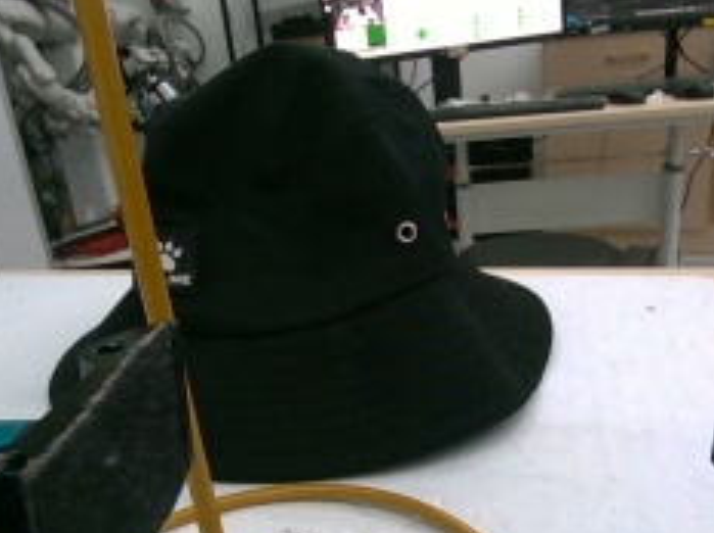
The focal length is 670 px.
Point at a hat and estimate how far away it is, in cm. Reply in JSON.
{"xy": [366, 350], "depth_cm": 28.8}
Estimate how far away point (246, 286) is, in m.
0.299
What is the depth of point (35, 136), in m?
2.484
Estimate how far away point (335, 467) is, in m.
0.272
